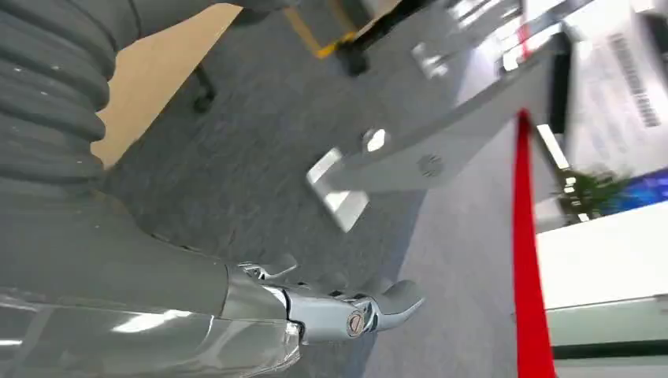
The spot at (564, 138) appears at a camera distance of nine hundred seventy-eight millimetres.
